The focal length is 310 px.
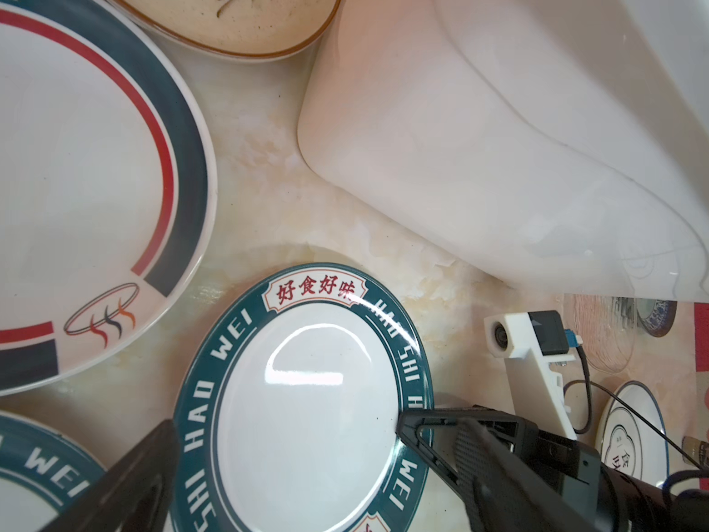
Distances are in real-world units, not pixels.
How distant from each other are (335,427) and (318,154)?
0.17m

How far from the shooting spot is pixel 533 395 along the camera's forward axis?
216mm

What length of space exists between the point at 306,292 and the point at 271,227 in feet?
0.15

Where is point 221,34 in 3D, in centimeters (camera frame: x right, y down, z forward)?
(-8.2, -13.3, 17.5)

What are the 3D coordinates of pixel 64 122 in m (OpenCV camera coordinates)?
(-0.144, -0.067, 0.133)

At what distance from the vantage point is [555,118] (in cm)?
12.3

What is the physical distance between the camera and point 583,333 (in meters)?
0.39

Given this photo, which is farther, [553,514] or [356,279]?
[356,279]

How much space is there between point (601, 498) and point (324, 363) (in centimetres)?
17.1

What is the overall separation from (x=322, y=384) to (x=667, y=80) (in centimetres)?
19.9

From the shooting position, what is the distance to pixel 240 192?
18.5 cm

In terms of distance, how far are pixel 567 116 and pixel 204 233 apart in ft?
0.54

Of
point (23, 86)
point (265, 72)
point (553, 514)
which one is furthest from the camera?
point (265, 72)

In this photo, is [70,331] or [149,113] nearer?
[70,331]

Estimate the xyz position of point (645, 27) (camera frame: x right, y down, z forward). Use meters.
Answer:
(0.076, -0.059, 0.089)

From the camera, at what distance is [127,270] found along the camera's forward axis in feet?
0.47

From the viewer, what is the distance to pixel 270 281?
17.7 cm

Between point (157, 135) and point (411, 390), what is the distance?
0.747 feet

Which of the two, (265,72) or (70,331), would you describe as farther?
(265,72)

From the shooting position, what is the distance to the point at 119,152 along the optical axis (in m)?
0.14

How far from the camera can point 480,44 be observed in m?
0.11

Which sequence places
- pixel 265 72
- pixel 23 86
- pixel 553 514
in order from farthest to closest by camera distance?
pixel 265 72, pixel 23 86, pixel 553 514

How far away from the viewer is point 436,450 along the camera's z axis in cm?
22.4
